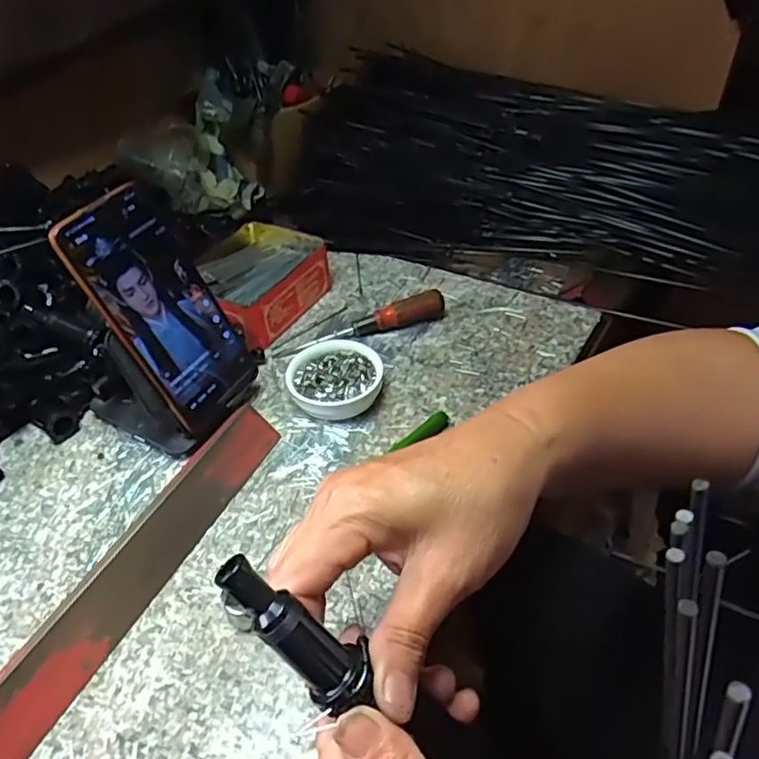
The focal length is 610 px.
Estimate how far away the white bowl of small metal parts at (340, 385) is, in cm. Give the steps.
Edge pixels: (284, 379), (382, 379)
Physical size across the line of sight ≈ 7.5 cm
Size in pixels = 382 - 284 = 98 px
Depth = focal length * physical size / size in pixels = 610 * 7.5 / 98 = 46.7 cm
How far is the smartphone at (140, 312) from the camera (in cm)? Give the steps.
Edge pixels: (82, 208), (231, 413)
Physical size across the line of sight ≈ 17.5 cm
Size in pixels = sqrt((231 - 82)^2 + (413 - 208)^2) = 253 px
Depth = focal length * physical size / size in pixels = 610 * 17.5 / 253 = 42.2 cm
